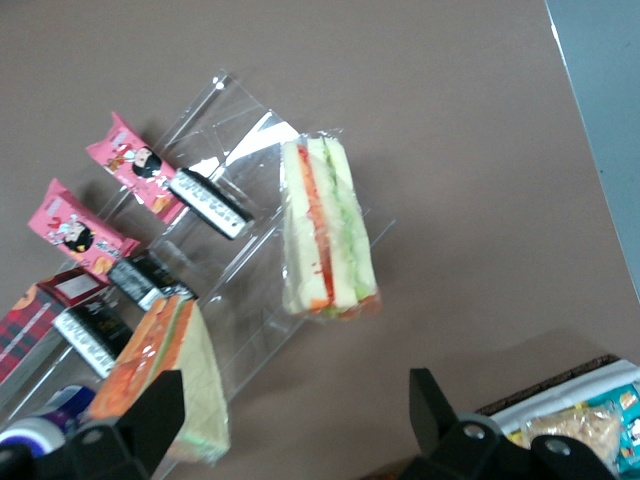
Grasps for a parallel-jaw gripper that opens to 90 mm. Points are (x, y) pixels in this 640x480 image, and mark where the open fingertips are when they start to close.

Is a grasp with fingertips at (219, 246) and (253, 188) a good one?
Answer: Yes

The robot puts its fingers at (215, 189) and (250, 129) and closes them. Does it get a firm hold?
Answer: No

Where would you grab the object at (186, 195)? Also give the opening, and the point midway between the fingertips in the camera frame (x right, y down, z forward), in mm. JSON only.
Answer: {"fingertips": [[200, 224], [234, 182]], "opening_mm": 51, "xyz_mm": [-100, -34, 359]}

